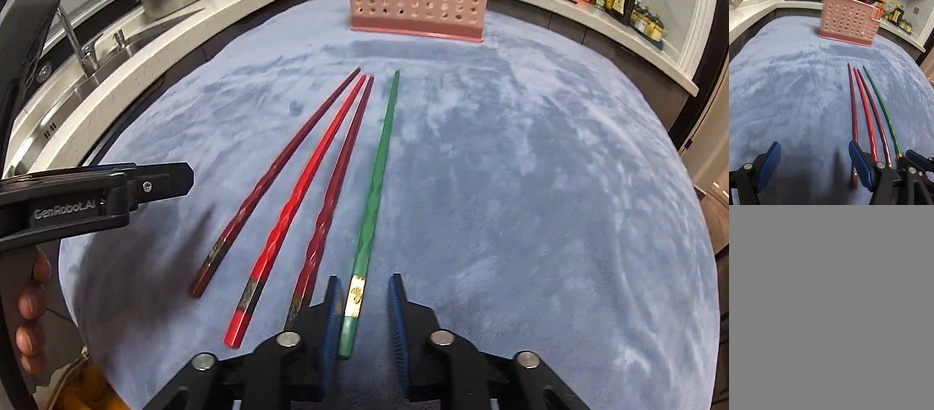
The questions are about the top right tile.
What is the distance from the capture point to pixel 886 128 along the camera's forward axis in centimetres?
18.7

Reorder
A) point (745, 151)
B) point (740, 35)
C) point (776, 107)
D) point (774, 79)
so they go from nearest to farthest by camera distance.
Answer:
point (745, 151) → point (776, 107) → point (774, 79) → point (740, 35)

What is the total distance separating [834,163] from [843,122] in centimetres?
6.2

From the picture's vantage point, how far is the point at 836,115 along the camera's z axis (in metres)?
0.175

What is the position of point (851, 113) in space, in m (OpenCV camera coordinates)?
(0.032, 0.017, 0.185)

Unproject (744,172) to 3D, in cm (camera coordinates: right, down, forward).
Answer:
(-5.7, 4.7, 5.3)

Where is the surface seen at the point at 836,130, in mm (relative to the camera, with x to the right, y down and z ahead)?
(8, 39, 162)

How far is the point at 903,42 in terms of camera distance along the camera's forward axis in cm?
79.8

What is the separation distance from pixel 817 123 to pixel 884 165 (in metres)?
0.107

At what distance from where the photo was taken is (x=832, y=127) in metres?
0.163

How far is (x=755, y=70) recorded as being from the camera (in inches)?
7.27

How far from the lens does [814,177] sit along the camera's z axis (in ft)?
0.394

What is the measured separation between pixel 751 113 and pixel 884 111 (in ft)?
0.729

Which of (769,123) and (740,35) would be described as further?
(740,35)

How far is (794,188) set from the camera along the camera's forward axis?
0.349 feet

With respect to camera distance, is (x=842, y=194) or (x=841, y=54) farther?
(x=841, y=54)

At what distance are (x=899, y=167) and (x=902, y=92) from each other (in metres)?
0.180

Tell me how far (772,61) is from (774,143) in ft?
0.580

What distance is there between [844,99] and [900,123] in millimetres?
125

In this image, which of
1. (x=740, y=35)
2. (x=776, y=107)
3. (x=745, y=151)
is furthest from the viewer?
(x=740, y=35)

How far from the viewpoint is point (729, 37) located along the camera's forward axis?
20.0cm

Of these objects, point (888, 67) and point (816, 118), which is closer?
point (816, 118)

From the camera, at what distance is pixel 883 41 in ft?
1.463
